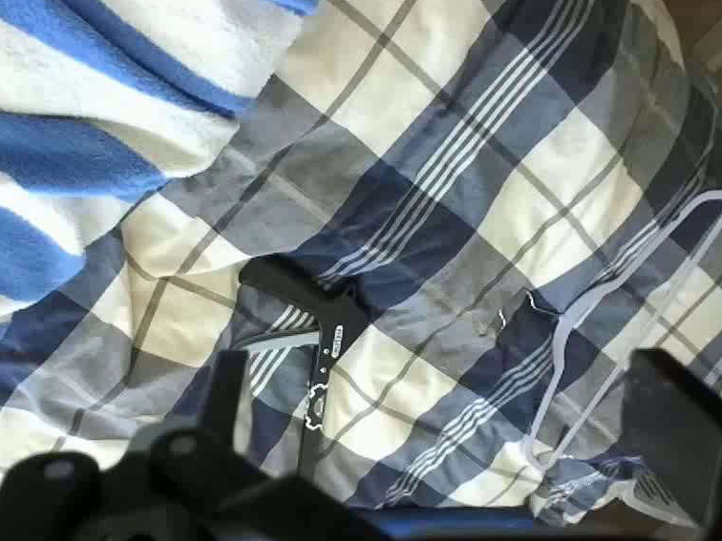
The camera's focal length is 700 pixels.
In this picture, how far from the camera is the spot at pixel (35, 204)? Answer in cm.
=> Its depth is about 47.8cm.
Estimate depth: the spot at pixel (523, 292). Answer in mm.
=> Roughly 825mm from the viewpoint.
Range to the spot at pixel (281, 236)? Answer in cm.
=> It's 67.2cm away.
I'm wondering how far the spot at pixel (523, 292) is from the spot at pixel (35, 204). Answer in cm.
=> Around 54.6cm, point to point.
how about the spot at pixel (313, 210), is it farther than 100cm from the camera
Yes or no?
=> no
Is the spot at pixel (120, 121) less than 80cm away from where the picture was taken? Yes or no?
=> yes
